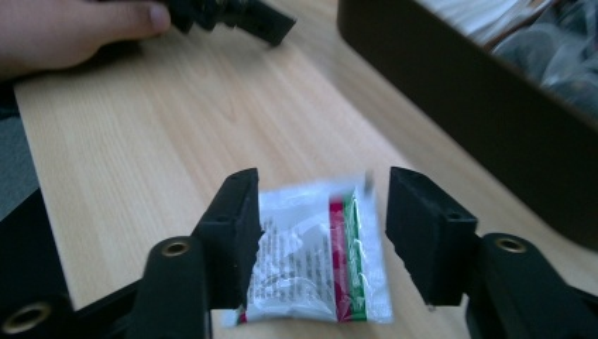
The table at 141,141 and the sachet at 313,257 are 13.6 cm apart.
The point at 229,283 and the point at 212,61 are 19.9 cm apart.
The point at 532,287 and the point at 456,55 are 13.2 cm apart.
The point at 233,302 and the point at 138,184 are 14.2 cm apart.
